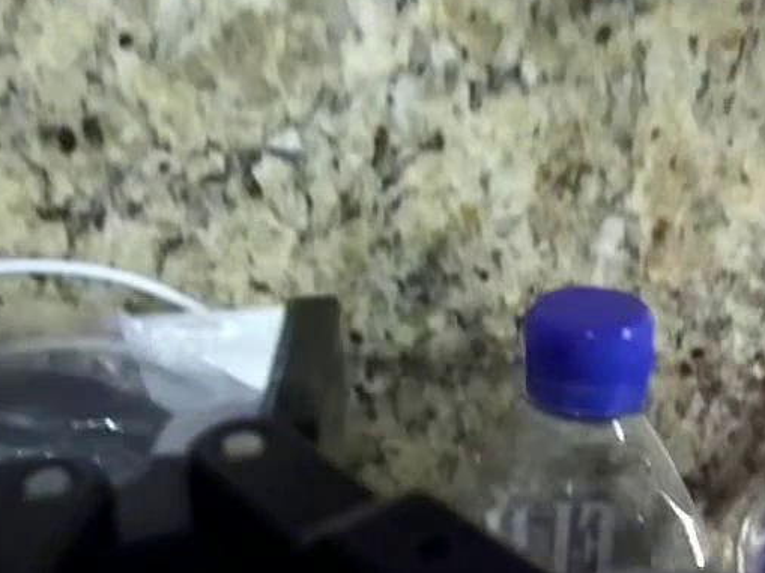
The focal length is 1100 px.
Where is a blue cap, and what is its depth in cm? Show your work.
Position in the image: (591, 324)
Endpoints: (588, 288), (588, 418)
Apparent size = 418 - 288 = 130 px
Physical size ≈ 3.0 cm
Distance = focal length · physical size / apparent size = 1100 · 3.0 / 130 = 25.4 cm
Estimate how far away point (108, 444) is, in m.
0.26
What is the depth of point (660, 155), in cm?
28.0
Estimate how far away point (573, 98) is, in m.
0.27
